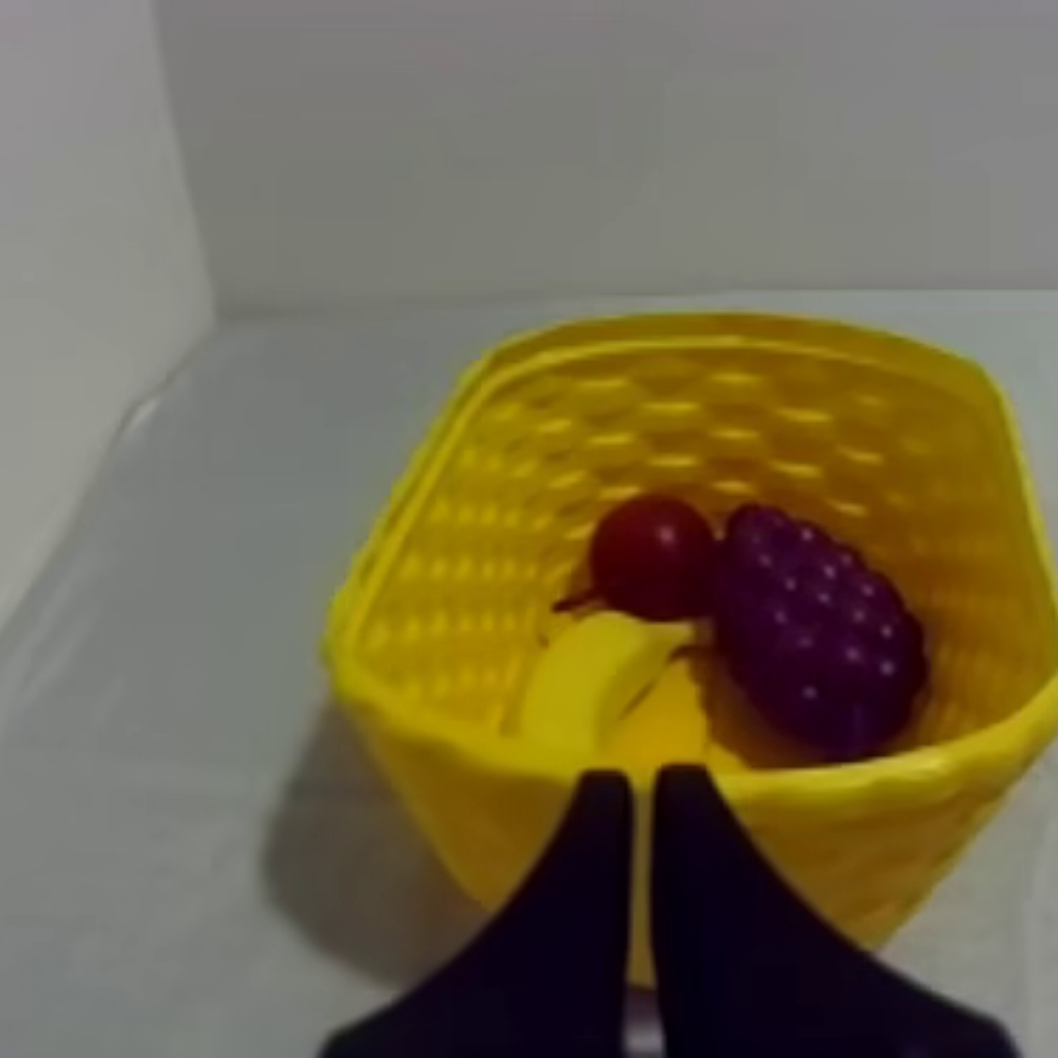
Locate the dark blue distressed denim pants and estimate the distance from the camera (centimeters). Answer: No dark blue distressed denim pants in view, so I can't say.
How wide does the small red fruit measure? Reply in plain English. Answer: I'd estimate 4.3 cm.
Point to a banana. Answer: <600, 687>
